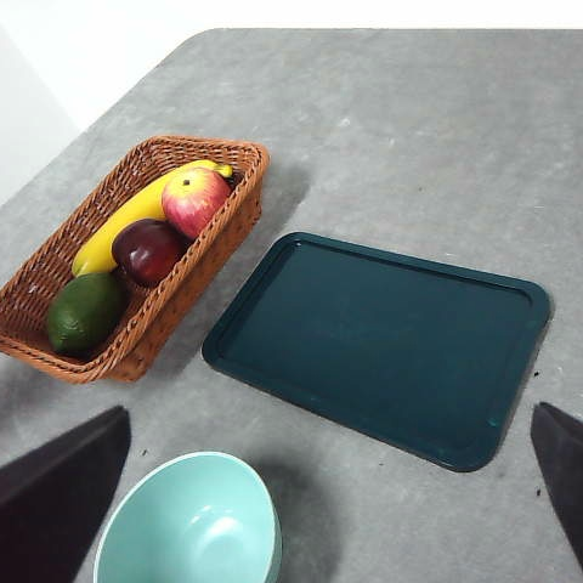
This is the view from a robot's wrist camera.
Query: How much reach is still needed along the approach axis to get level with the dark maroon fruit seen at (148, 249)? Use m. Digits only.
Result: 0.391
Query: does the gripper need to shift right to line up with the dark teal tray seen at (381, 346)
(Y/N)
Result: Y.
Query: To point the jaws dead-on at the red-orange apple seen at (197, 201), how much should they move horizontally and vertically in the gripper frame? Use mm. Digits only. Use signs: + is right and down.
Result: -128, 40
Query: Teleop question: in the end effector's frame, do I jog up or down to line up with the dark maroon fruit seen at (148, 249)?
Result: down
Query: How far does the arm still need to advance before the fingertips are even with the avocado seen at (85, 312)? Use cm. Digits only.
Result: 35.2
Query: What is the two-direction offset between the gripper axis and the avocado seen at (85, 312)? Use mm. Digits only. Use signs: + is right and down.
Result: -221, 127
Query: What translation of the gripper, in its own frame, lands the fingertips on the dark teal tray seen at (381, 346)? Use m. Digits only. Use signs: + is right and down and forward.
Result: 0.042, 0.132, 0.293
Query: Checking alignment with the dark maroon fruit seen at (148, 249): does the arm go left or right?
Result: left
